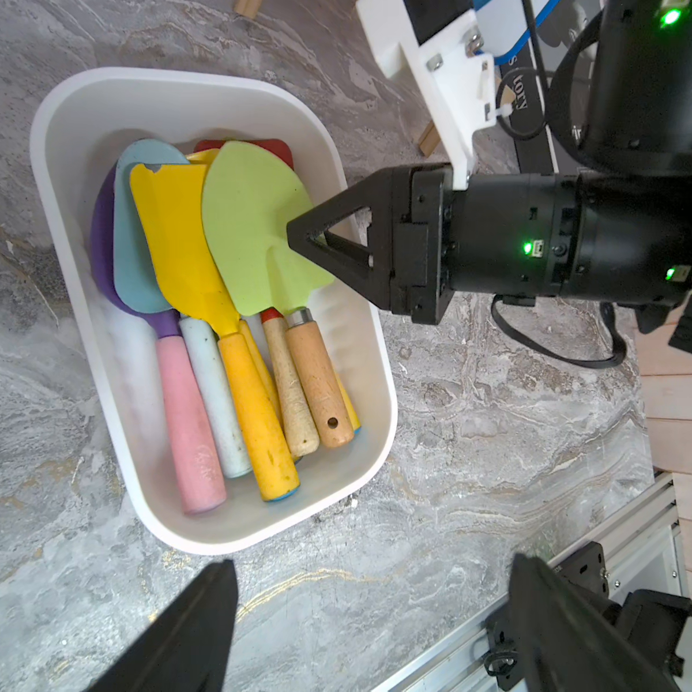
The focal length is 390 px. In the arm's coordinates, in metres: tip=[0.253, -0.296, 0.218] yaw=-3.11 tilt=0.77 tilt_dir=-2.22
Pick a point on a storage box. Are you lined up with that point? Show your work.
Storage box: at (214, 521)
Spot straight below the gripper: (229, 465)
Offset right in the picture ≈ -0.010 m
Offset up in the picture ≈ -0.026 m
Picture right, in the arm's axes = (cos(yaw), sin(yaw)) = (cos(-3.11), sin(-3.11)) = (-1.000, -0.032)
Picture up, in the arm's axes = (-sin(yaw), cos(yaw)) = (0.032, -1.000)
Move = offset right · picture right + offset up · picture up = -0.010 · (-1.000, -0.032) + (-0.026) · (0.032, -1.000) = (0.009, 0.026) m
Goal = tip + move = (0.253, -0.296) + (0.009, 0.026) = (0.262, -0.270) m
Length of the move = √(0.009² + 0.026²) = 0.028 m
Lined up (within 0.02 m)? 0.028 ≥ 0.02, so no
